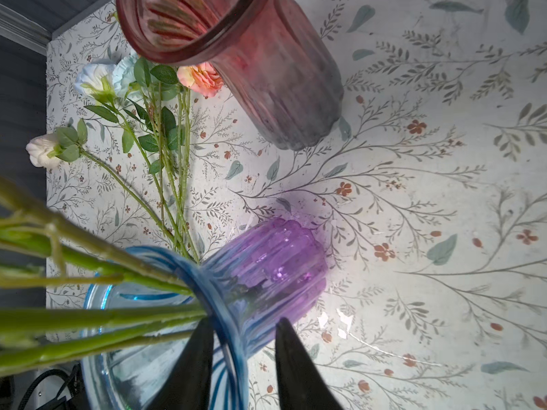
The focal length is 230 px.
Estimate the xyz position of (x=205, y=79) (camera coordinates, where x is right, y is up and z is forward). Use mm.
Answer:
(-96, 164, 307)

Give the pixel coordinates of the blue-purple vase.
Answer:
(269, 270)

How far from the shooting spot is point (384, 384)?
0.27m

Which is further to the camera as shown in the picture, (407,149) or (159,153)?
(159,153)

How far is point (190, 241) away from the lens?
13.89 inches

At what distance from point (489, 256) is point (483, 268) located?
12 mm

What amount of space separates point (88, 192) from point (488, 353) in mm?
648

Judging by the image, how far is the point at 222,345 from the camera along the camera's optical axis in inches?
3.32

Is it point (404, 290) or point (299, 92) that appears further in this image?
point (404, 290)

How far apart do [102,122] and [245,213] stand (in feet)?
1.23

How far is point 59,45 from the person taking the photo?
491 mm

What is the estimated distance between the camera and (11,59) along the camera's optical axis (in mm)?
490

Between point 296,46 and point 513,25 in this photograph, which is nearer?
point 296,46

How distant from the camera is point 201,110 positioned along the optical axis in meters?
0.35

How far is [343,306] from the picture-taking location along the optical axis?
28.2 centimetres

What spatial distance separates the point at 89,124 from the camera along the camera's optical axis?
451 millimetres

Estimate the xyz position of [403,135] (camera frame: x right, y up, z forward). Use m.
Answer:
(0.135, 0.070, 0.261)

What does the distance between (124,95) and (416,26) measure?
1.315 feet
